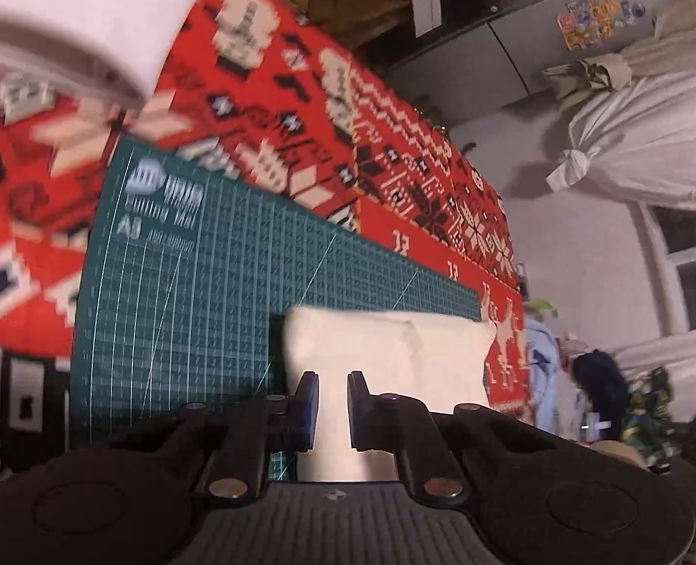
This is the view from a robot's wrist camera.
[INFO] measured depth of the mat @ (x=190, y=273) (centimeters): 18
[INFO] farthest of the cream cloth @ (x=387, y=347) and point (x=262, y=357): cream cloth @ (x=387, y=347)
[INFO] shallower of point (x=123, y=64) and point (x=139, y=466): point (x=139, y=466)
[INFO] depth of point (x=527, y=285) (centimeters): 143
